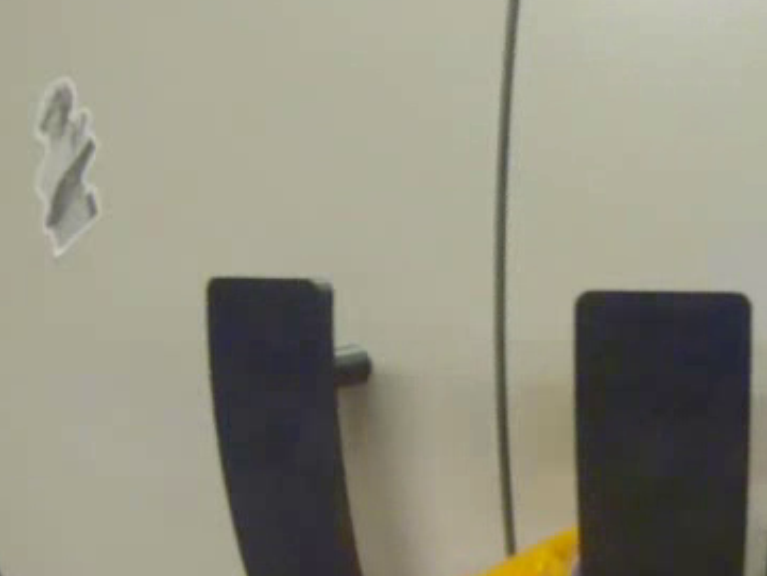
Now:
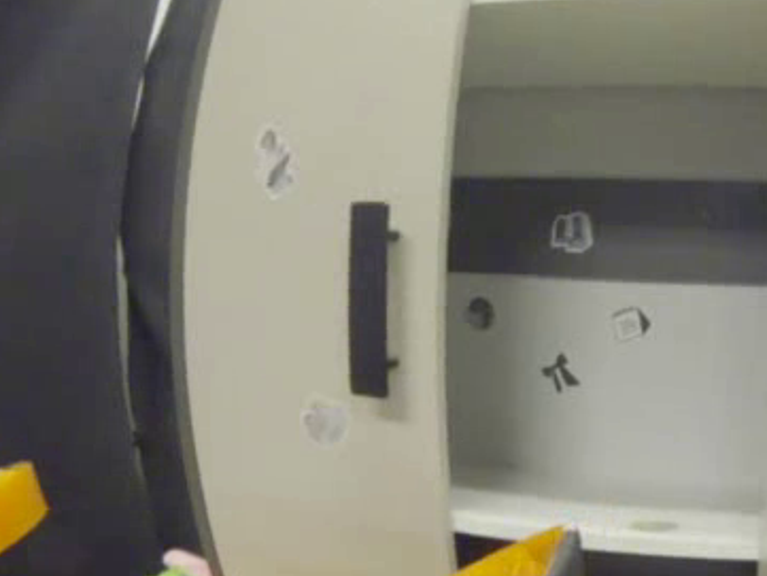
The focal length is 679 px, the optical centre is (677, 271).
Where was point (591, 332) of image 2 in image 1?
hidden
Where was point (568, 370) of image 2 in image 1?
hidden
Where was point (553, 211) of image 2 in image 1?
hidden
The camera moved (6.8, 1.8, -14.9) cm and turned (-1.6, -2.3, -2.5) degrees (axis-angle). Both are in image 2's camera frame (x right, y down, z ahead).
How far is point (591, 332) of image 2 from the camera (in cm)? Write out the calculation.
Same point in image 1: hidden, so can't triangulate
Estimated depth ≈ 41.3 cm
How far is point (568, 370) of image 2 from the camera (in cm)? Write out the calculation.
Same point in image 1: hidden, so can't triangulate
Estimated depth ≈ 41.4 cm
